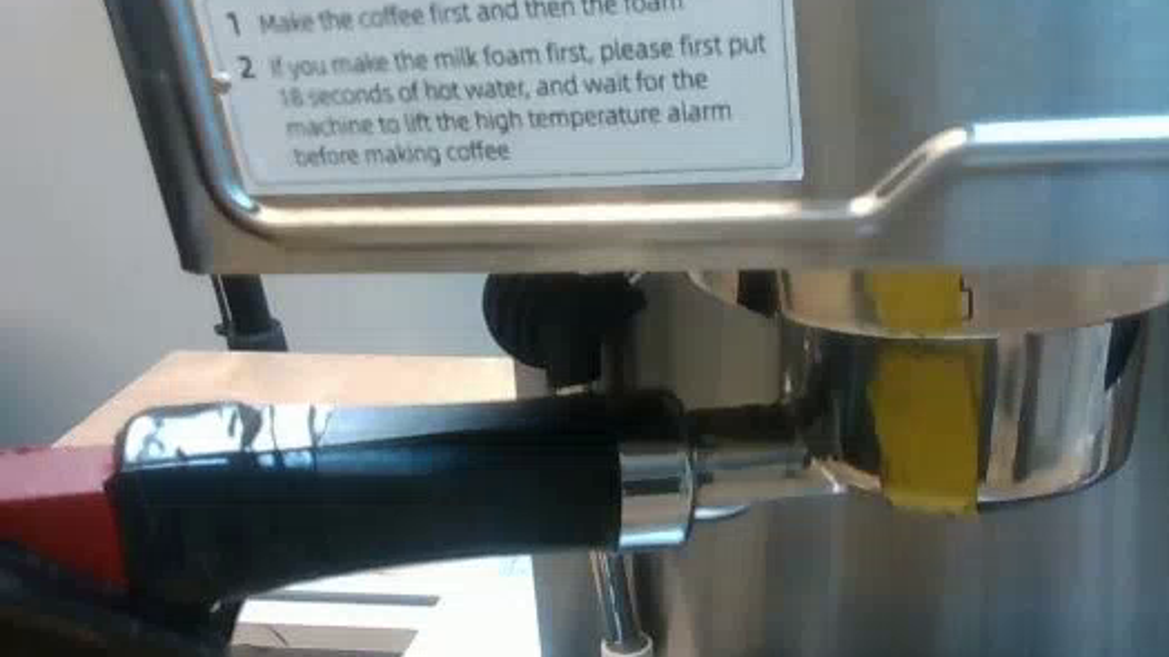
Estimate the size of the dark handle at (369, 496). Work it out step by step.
Actual size ≈ 7.4 cm
Opposite edges: (117, 510), (620, 483)
Size in the image = sqrt((620 - 117)^2 + (510 - 483)^2) = 504 px
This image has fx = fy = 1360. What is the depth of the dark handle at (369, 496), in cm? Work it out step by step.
Distance = focal length * actual size / size in the image = 1360 * 7.4 / 504 = 20.0 cm
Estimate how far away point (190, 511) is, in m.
0.195
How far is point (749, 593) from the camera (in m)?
0.322
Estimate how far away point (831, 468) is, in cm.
23.1
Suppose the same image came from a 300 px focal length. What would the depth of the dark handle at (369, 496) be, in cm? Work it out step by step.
Distance = focal length * actual size / size in the image = 300 * 7.4 / 504 = 4.4 cm
